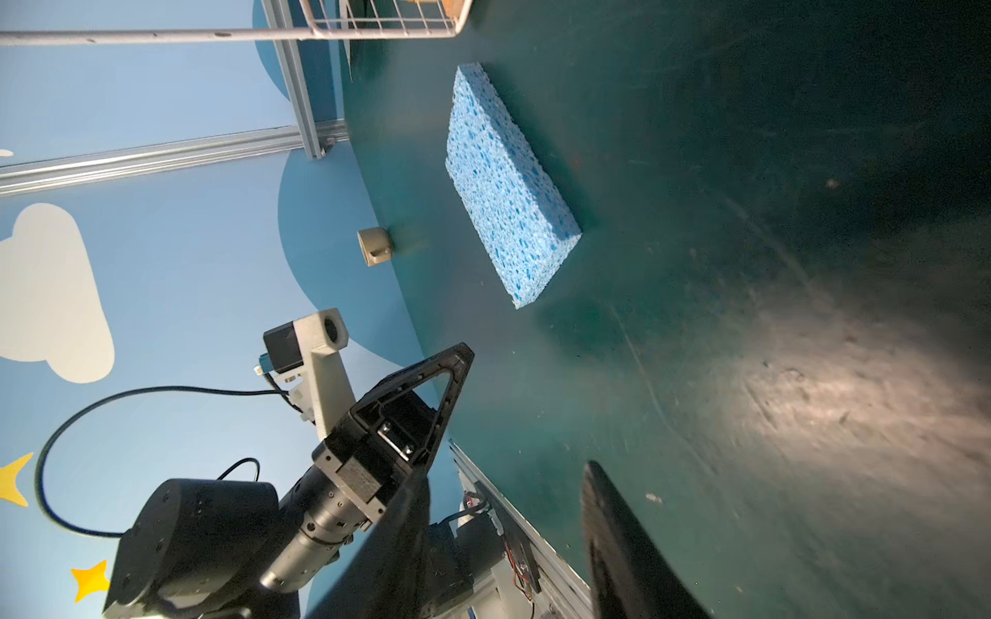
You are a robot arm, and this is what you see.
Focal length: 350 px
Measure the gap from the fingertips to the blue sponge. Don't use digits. twelve centimetres
